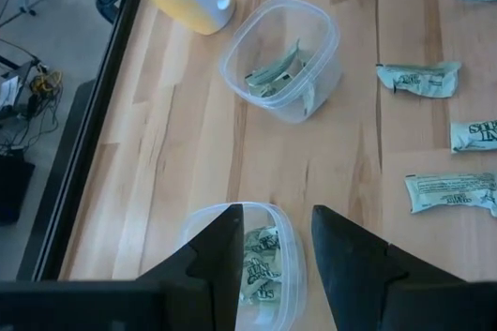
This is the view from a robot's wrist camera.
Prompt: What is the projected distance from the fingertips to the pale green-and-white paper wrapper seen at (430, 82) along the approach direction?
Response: Something like 120 millimeters.

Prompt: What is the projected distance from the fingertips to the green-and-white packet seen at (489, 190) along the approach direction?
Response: Something like 61 millimeters.

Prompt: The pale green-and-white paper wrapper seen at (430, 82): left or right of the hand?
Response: Right, that's it.

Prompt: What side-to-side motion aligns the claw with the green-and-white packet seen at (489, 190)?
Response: It's 126 millimeters to the right.

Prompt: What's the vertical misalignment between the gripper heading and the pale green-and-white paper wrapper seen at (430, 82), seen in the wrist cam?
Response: 38 millimeters up.

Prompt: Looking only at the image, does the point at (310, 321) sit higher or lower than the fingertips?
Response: In the image, the point at (310, 321) appears lower than the fingertips.

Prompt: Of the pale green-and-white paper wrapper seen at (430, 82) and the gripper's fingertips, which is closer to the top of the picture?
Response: The pale green-and-white paper wrapper seen at (430, 82) is closer to the top edge than the gripper's fingertips.

